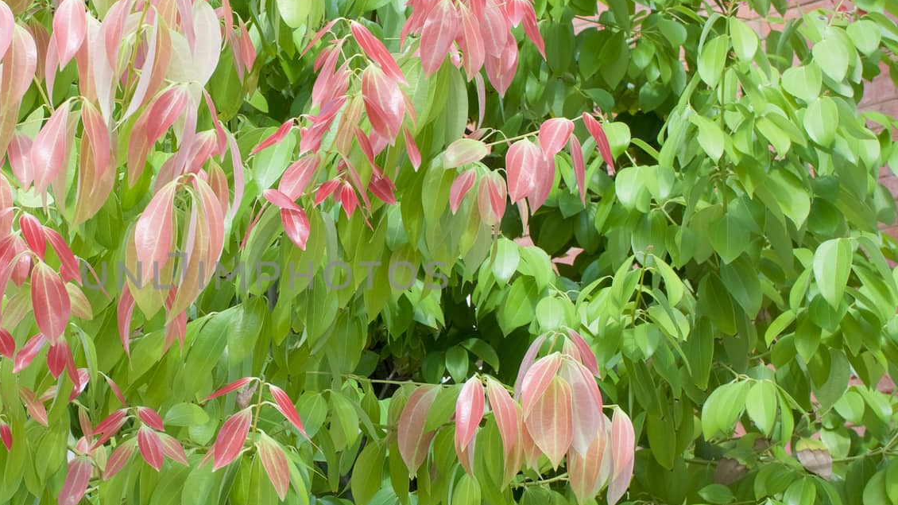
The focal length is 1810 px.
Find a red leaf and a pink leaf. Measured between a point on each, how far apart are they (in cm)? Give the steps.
Red leaf: pixel (154, 234), depth ≈ 183.1 cm
Pink leaf: pixel (620, 456), depth ≈ 201.4 cm
Difference in the image plane ≈ 56.3 cm
Depth difference = 201.4 - 183.1 = 18.3 cm
Total distance = sqrt(difference in the image plane^2 + depth difference^2) = sqrt(56.3^2 + 18.3^2) = 59.2 cm
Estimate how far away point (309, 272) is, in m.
2.067
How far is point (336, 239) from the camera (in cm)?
212.4
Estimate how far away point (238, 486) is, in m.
2.050
